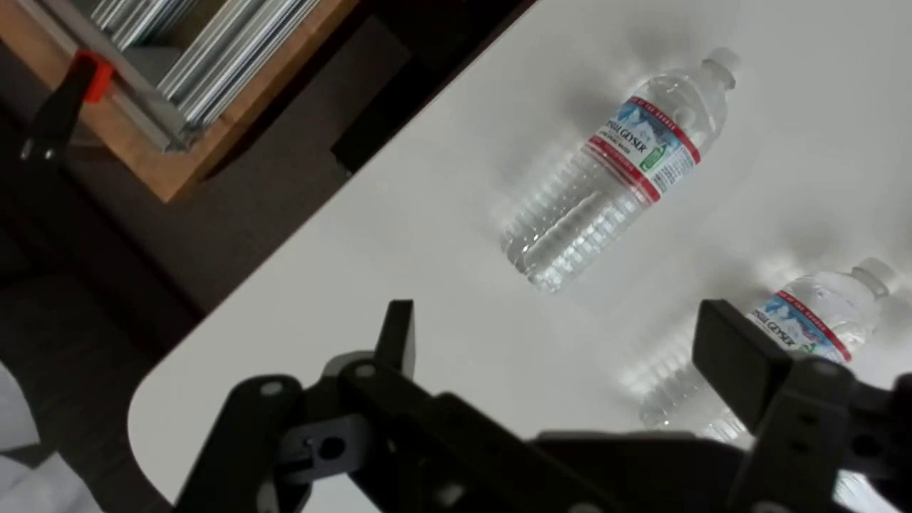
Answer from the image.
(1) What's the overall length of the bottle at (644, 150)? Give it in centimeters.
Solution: Somewhere around 22.0 cm.
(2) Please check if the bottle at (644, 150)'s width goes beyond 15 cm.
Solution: no
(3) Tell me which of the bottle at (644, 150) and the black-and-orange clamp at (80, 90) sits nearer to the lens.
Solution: It's the bottle.
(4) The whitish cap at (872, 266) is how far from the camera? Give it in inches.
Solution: 15.4 in.
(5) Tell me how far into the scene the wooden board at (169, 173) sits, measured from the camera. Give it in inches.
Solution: Around 19.7 in.
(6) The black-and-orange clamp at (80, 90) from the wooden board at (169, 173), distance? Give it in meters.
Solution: 0.097 m or so.
